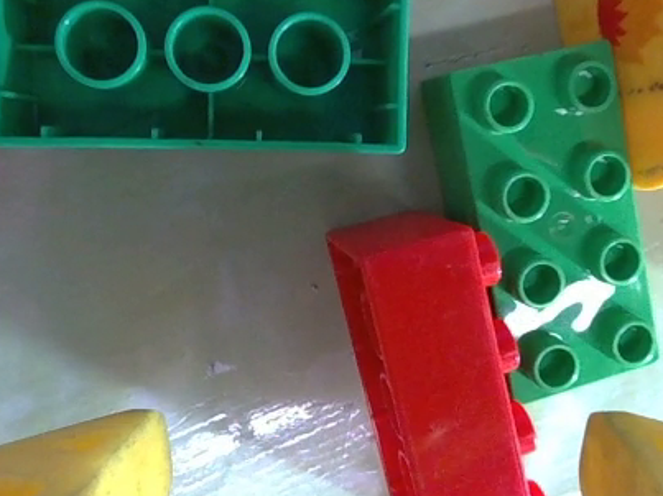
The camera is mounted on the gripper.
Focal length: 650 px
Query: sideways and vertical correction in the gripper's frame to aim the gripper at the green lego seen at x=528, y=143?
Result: 1 inch right / 1 inch up
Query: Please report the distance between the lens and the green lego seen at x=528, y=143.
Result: 5 inches
